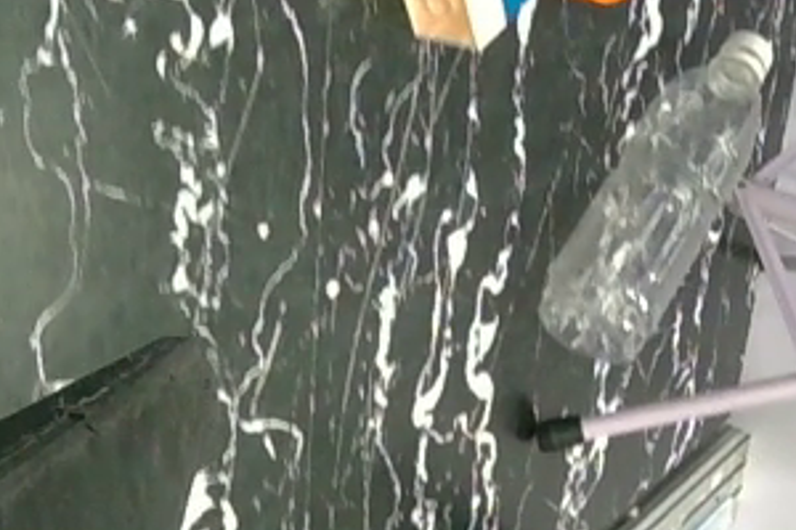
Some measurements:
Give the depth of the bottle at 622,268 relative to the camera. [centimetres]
52.8cm

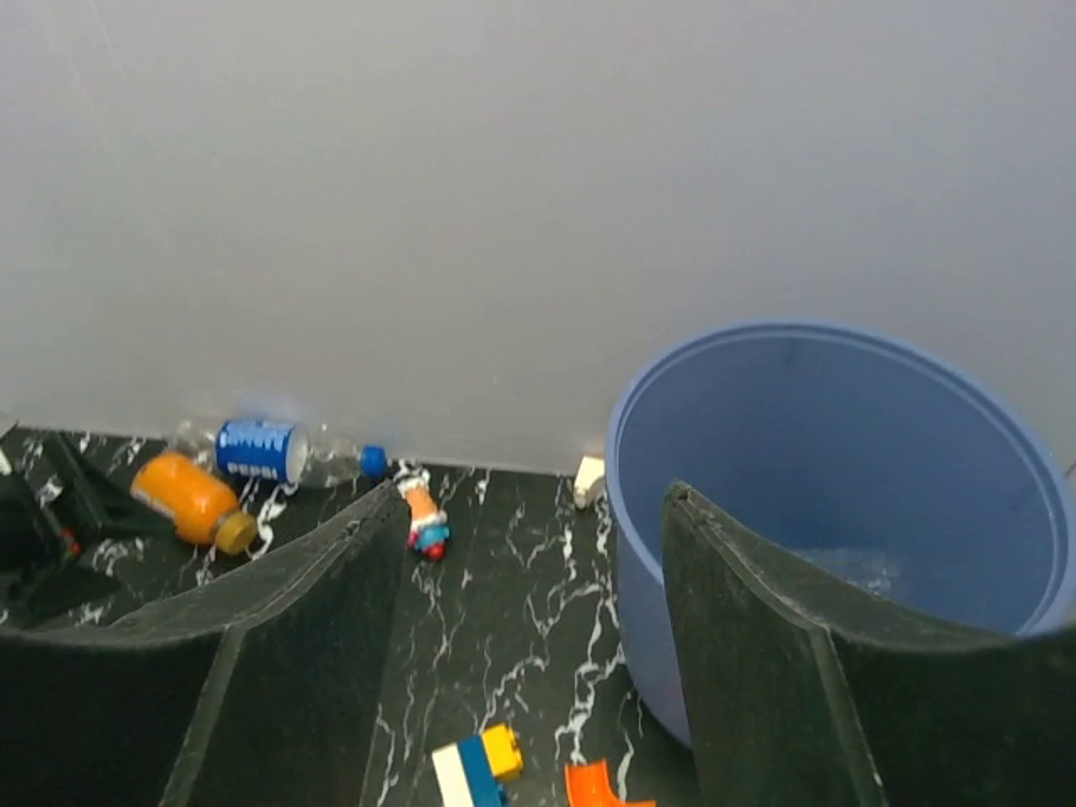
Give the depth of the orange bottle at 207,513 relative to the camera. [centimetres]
63.0cm

